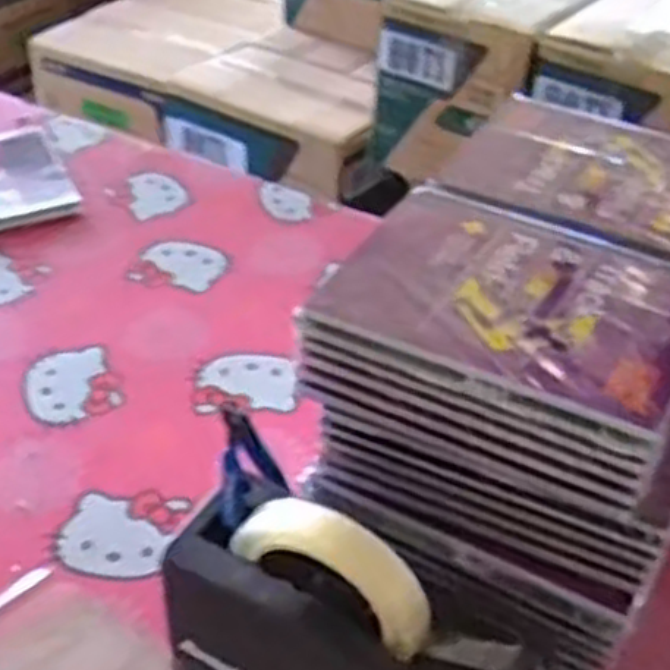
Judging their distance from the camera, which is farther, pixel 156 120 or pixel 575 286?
pixel 156 120

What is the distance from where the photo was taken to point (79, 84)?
223.6cm

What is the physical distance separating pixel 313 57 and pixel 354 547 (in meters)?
1.804

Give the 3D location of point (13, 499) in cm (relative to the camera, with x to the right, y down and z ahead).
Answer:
(-21.1, 10.8, 68.1)

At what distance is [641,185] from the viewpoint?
2.231 ft

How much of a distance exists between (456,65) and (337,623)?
1.244 meters

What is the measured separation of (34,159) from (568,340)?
65.1 centimetres

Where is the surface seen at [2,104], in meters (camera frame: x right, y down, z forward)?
(-0.361, -0.250, 1.118)

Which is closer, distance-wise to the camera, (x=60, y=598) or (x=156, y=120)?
(x=60, y=598)

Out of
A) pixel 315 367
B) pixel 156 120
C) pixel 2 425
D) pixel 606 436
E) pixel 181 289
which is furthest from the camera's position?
pixel 156 120

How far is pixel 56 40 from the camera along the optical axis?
7.443ft

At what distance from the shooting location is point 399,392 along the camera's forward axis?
0.563 m

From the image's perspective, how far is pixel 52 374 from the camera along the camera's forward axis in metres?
0.776

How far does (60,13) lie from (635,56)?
1.672 m

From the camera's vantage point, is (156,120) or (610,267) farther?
(156,120)

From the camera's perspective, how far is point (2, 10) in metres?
2.557

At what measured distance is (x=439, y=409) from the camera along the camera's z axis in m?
0.556

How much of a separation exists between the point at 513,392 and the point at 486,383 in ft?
0.049

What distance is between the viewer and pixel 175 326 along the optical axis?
2.715 ft

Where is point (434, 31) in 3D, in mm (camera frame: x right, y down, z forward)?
(154, -469, 1612)

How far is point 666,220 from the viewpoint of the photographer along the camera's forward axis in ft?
2.109

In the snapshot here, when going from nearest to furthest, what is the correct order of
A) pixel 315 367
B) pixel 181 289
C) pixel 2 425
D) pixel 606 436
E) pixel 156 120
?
pixel 606 436 < pixel 315 367 < pixel 2 425 < pixel 181 289 < pixel 156 120

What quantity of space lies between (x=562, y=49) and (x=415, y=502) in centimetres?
108.2
